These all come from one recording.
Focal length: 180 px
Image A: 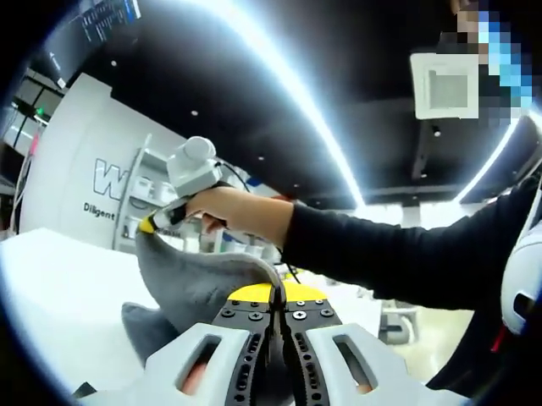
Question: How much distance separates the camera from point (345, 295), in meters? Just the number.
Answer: 0.77

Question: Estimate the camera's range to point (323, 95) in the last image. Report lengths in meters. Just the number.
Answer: 1.92

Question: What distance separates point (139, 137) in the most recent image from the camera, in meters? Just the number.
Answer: 2.14

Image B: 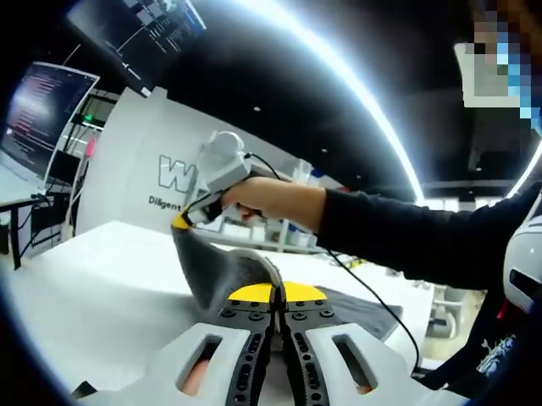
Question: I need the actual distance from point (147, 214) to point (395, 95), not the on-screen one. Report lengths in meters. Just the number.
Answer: 3.86

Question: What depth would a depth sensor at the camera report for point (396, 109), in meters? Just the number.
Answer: 1.84

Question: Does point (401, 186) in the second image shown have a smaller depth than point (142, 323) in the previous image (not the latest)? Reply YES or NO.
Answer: NO

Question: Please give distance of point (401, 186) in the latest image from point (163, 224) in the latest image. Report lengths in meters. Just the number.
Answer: 5.72

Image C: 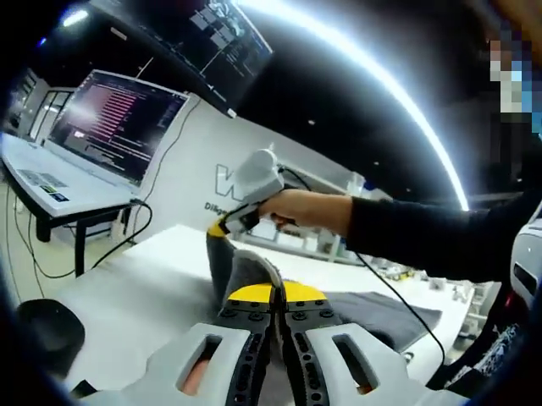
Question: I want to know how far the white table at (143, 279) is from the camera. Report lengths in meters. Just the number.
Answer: 0.22

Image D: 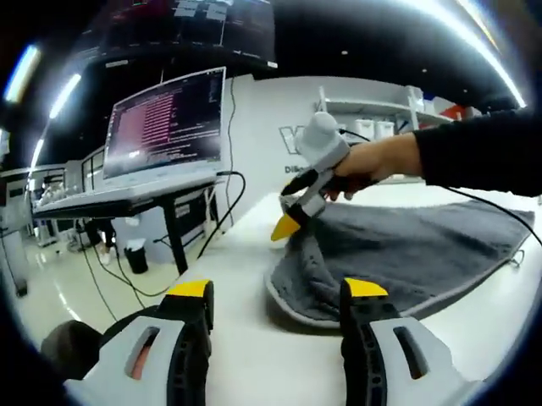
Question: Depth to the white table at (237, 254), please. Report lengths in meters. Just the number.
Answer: 0.26

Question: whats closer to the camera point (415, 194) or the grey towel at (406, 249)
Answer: grey towel at (406, 249)

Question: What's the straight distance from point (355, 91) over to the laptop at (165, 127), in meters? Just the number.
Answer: 3.36

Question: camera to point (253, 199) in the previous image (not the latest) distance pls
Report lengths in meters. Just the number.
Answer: 0.31

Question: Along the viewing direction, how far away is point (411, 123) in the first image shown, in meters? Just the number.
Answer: 1.83

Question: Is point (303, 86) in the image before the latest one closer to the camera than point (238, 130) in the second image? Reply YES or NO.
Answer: YES

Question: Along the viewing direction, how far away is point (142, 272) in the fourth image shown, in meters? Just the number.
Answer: 1.52

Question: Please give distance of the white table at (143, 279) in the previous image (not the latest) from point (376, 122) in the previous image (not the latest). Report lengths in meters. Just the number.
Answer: 2.98

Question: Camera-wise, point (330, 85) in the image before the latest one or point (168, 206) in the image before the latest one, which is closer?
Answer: point (330, 85) in the image before the latest one

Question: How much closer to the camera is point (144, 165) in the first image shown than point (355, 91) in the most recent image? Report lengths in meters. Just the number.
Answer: 0.35

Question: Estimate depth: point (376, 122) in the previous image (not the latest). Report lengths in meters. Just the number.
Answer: 2.19

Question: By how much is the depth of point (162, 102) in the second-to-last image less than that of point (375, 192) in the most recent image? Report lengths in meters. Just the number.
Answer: 0.49

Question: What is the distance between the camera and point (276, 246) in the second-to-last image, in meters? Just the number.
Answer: 2.63

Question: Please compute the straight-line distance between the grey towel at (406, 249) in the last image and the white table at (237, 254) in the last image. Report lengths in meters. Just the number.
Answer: 0.25

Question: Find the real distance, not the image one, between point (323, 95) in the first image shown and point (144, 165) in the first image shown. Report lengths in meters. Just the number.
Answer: 2.74

